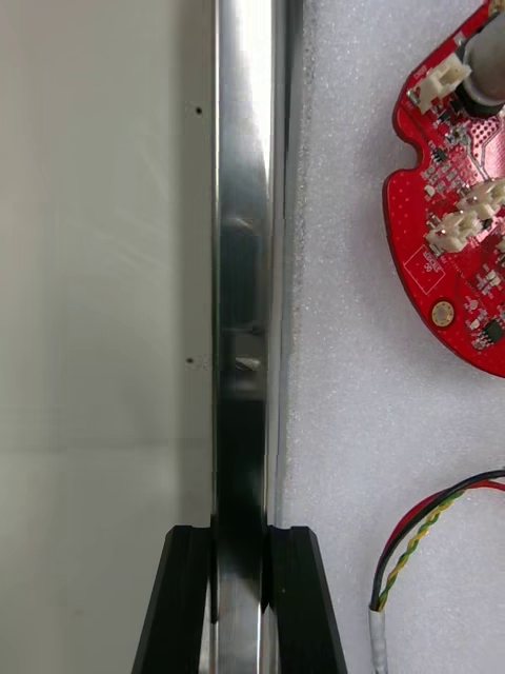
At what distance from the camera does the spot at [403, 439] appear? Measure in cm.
Somewhere near 13.9 centimetres.
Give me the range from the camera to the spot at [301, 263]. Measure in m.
Around 0.126 metres.
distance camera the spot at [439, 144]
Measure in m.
Depth: 0.116 metres.
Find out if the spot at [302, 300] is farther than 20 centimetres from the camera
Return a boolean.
false
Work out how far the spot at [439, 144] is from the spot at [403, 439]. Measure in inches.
Around 3.6 inches.
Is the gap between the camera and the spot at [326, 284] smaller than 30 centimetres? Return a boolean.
true
